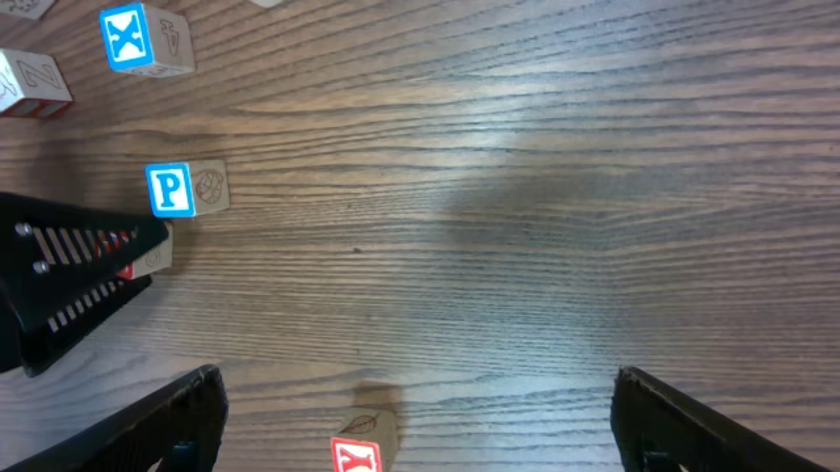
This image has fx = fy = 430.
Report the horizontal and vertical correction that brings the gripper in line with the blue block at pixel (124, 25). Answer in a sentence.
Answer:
That's 6.0 in left and 3.1 in up.
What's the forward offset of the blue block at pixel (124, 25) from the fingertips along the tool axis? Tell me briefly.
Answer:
Close to 6.7 in.
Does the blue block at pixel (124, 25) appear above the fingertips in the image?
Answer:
Yes.
